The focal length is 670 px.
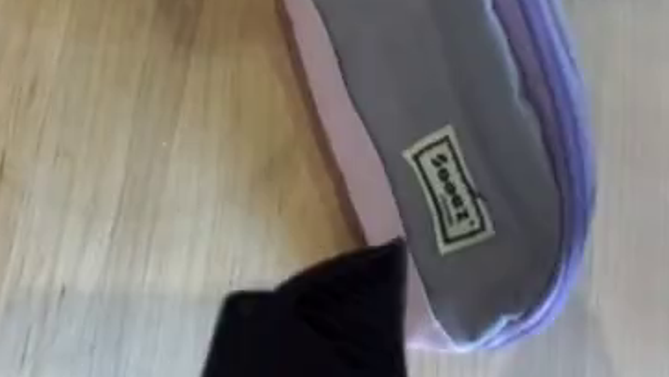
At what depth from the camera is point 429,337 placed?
0.24 m

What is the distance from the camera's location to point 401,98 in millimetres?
234

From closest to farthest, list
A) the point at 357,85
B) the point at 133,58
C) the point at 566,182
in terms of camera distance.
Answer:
the point at 566,182
the point at 357,85
the point at 133,58

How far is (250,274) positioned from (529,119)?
0.12 metres

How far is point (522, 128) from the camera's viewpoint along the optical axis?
199 mm

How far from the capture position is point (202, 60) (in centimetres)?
28.2

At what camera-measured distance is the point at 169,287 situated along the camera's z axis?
25.8 cm

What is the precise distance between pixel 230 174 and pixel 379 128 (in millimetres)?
65

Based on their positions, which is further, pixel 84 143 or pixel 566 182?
pixel 84 143

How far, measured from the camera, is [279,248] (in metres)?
0.27

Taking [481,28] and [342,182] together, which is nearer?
[481,28]

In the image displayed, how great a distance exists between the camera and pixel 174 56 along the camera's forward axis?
281mm

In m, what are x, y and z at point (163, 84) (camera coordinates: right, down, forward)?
(-0.067, -0.041, 0.277)

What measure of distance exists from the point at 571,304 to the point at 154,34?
20.8cm

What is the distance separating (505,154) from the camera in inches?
8.01

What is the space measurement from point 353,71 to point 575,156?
96 millimetres

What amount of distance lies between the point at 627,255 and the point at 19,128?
0.844ft

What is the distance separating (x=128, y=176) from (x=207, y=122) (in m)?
0.04

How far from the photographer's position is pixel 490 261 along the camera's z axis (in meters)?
0.21

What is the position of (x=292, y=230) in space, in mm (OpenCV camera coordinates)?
(-16, 17, 272)

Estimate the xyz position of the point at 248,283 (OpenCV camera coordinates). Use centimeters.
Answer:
(-3.3, 3.7, 26.5)

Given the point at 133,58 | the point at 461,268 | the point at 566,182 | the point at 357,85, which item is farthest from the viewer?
the point at 133,58

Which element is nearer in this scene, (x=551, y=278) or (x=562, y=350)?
(x=551, y=278)
